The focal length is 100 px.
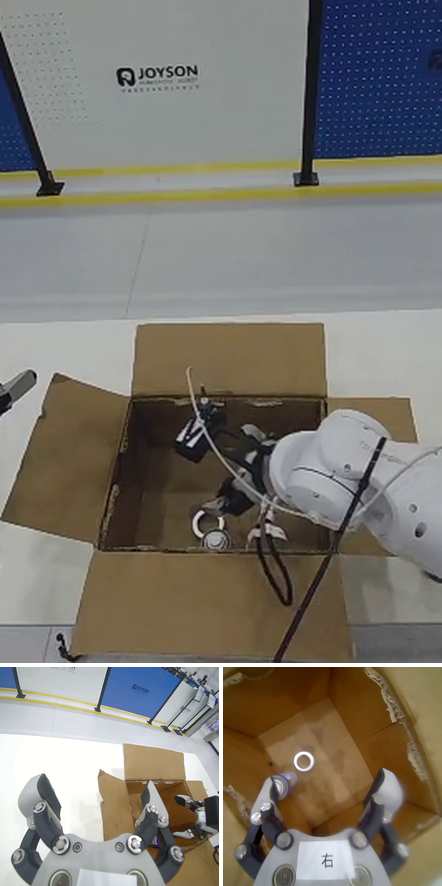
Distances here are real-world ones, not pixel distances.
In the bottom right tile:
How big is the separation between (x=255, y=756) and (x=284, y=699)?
0.133 meters

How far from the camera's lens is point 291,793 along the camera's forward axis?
26.0 cm

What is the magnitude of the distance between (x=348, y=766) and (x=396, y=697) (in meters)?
0.177

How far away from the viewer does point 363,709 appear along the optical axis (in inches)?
6.29

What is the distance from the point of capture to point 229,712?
0.439 ft

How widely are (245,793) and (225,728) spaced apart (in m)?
0.133

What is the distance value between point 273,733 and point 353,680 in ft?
0.688

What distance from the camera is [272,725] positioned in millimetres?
229

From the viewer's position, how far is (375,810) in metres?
0.073

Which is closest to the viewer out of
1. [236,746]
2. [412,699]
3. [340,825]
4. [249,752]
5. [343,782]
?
[412,699]

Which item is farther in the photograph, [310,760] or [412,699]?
[310,760]

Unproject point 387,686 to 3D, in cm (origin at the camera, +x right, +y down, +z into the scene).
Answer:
(6.4, -10.3, 10.8)

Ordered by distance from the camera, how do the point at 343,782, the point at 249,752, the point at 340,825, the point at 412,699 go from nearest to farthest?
the point at 412,699, the point at 249,752, the point at 340,825, the point at 343,782

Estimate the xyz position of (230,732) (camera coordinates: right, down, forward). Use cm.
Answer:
(-19.2, -8.1, 15.9)

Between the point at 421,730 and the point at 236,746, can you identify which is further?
the point at 236,746

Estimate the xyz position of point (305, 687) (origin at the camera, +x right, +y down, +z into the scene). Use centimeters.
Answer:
(-5.2, -17.6, 18.1)

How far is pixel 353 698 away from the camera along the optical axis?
0.541ft

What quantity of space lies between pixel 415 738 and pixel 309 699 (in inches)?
8.89

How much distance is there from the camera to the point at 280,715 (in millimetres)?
215

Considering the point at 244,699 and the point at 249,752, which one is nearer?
the point at 244,699

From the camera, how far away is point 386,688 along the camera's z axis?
0.110 m

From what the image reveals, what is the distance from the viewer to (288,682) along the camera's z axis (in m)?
0.149

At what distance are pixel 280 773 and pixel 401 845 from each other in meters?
0.229
